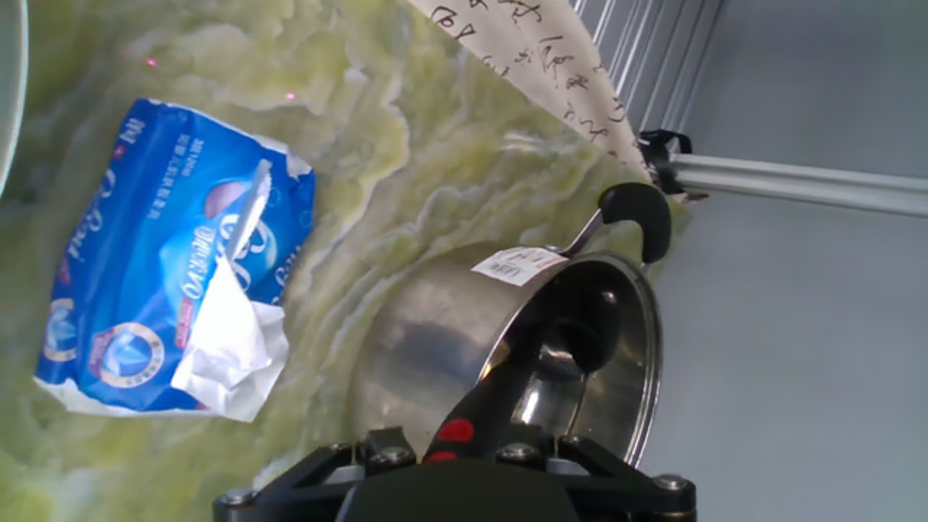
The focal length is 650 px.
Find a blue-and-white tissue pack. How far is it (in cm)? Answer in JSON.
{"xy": [166, 347], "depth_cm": 31.2}
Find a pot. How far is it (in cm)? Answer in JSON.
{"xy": [437, 341], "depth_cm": 38.7}
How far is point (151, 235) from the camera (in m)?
0.303
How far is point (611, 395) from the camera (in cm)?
54.5
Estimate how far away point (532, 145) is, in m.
0.552
